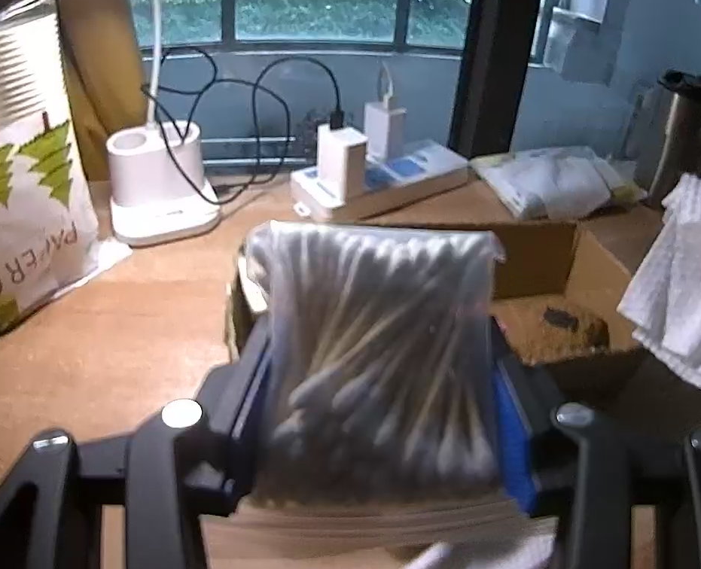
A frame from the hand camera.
| point (659, 450) distance from lens | 2.8 in |
| point (648, 214)-point (118, 348) closer to camera | point (118, 348) |
| greater camera distance (point (343, 190), point (500, 19)) | point (500, 19) |
| distance from camera to point (163, 421) | 3.0 in |
| point (316, 399) distance to camera | 3.7 in |
